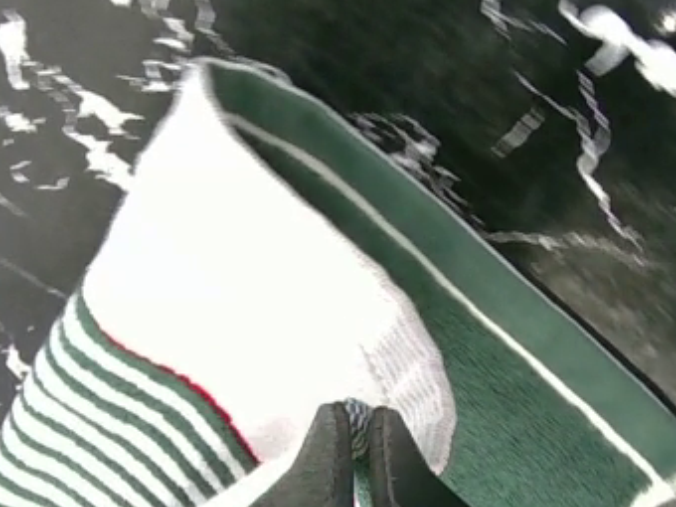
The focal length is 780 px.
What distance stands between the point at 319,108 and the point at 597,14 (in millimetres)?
77

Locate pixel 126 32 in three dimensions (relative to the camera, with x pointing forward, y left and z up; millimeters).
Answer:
(243, 63, 66)

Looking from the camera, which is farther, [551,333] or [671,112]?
[551,333]

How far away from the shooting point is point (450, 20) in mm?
201

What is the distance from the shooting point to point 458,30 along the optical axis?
0.660ft

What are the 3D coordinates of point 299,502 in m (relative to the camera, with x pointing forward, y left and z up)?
(0.094, 0.005, -0.031)

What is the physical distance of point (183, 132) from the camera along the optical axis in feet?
0.685

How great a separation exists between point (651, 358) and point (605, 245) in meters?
0.034

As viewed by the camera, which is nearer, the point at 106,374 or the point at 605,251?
the point at 605,251

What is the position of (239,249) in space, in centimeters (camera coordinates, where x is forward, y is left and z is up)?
(20.7, 2.6, 0.1)

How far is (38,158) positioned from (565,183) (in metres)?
0.177

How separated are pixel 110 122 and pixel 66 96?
0.060ft

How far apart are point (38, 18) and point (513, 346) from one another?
17.9cm

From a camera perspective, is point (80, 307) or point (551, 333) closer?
point (551, 333)

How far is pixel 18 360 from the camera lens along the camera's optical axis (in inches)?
12.28

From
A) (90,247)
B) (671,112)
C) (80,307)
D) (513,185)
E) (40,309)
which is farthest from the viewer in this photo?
(40,309)

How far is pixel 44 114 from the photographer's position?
267 mm

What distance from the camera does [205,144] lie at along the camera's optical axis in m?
0.205

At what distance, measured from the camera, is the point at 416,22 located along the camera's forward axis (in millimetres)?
205

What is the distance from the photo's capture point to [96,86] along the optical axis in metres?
0.254

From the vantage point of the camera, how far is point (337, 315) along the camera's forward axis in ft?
0.637

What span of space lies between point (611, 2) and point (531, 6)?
1.9 cm

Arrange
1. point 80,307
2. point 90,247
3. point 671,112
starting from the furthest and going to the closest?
point 90,247 > point 80,307 > point 671,112
